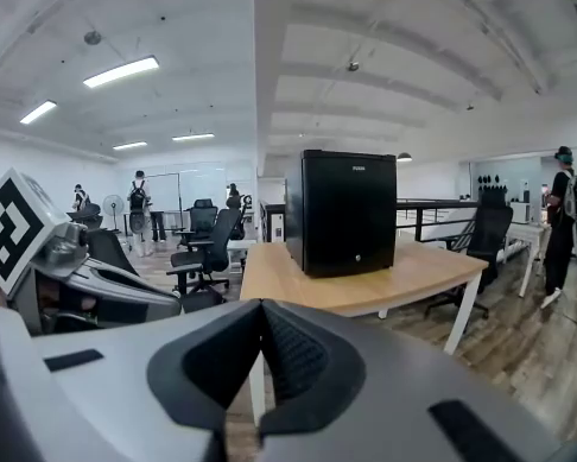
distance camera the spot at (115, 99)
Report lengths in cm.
roughly 247.9 centimeters
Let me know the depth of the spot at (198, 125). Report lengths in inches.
roughly 187.1 inches
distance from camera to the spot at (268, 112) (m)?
roughly 2.031 meters
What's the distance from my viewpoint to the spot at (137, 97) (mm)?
roughly 2771 millimeters
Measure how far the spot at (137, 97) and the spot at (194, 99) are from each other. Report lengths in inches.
roughly 59.6 inches
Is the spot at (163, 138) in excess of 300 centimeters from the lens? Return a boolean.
true
